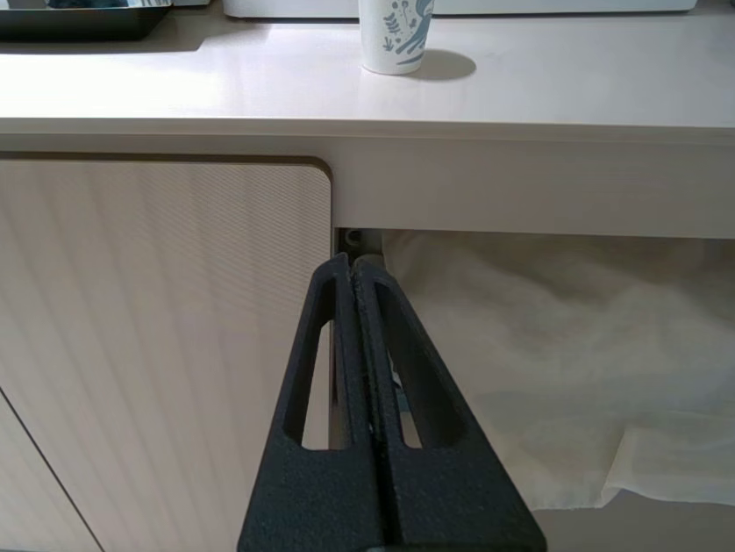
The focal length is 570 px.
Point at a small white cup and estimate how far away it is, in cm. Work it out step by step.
Position in the image: (389, 49)
Endpoints: (360, 26), (429, 26)
Size in pixels = 429 - 360 = 69 px
Actual size ~ 5.5 cm
Distance from the camera = focal length * actual size / size in pixels = 570 * 5.5 / 69 = 45.4 cm
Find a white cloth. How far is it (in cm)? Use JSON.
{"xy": [654, 356], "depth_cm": 70.6}
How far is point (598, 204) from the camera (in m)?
0.465
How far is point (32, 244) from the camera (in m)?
0.526
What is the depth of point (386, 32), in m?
0.459
